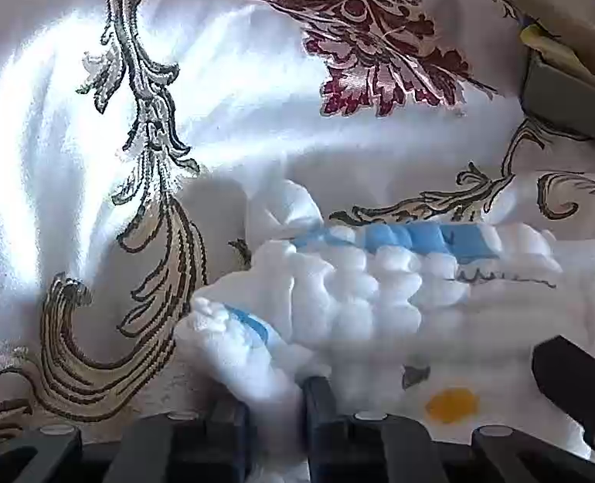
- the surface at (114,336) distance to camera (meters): 0.179
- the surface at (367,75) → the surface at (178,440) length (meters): 0.186
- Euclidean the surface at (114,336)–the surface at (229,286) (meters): 0.047
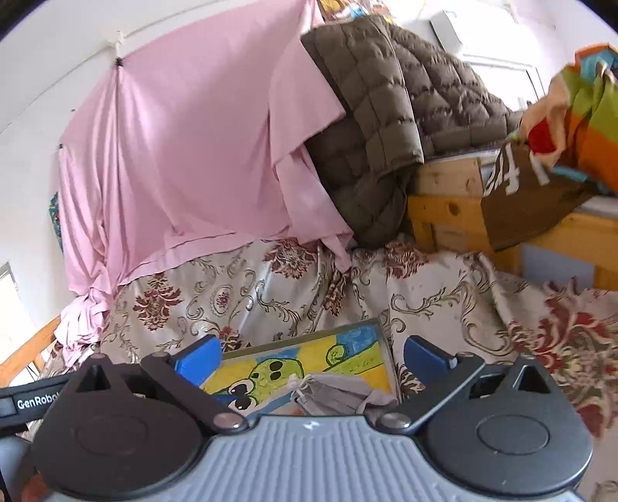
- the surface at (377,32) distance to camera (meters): 0.521
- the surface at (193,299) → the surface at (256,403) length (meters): 0.329
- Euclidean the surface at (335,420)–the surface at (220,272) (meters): 0.672
